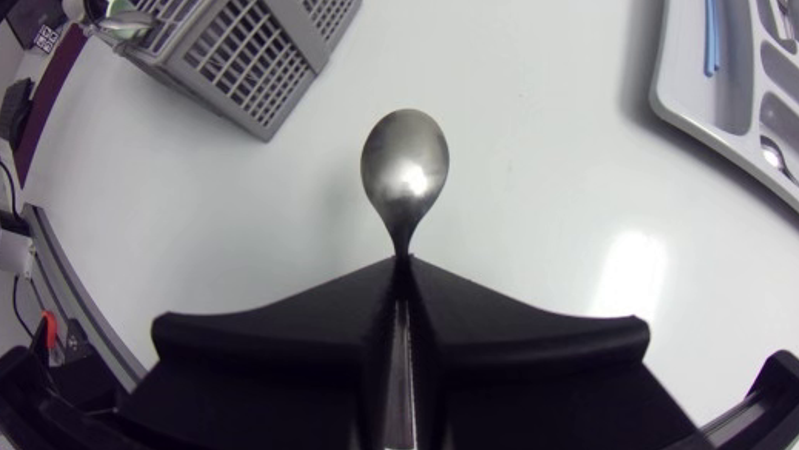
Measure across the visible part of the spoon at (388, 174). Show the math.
Actual size ~ 2.8 cm
Edges: (361, 161), (437, 199)
Apparent size = sqrt((437 - 361)**2 + (199 - 161)**2) = 85 px
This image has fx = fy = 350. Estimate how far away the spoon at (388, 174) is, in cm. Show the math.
Depth = focal length * actual size / apparent size = 350 * 2.8 / 85 = 11.5 cm
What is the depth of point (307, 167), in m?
0.230
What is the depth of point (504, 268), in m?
0.188
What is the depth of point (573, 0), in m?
0.234
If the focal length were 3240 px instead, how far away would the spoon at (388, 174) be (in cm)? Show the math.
Depth = focal length * actual size / apparent size = 3240 * 2.8 / 85 = 106.7 cm
